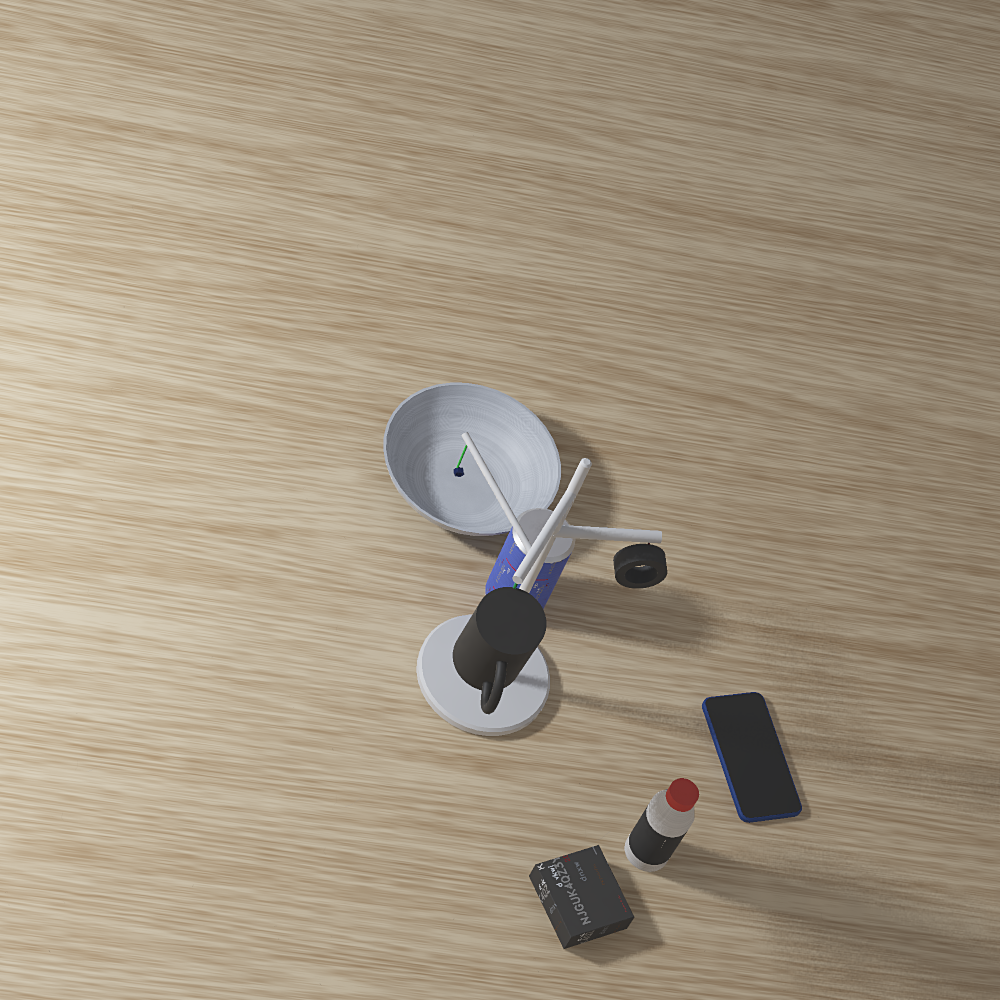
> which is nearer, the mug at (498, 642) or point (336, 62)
Closer: the mug at (498, 642)
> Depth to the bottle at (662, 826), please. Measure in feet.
Roughly 9.0 feet.
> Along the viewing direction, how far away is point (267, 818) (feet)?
9.0 feet or so.
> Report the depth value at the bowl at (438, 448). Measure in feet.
Close to 10.0 feet.
